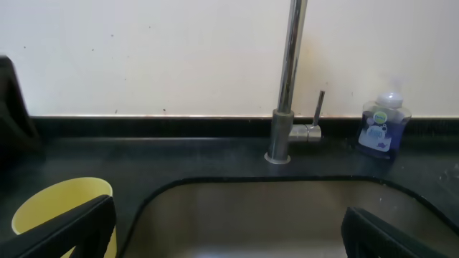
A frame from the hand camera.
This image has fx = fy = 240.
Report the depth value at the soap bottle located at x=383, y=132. 438 mm
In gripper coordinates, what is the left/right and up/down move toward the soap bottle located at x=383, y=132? 285 mm to the right, 137 mm down
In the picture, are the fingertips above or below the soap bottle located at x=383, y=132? below
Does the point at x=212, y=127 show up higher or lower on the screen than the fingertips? higher
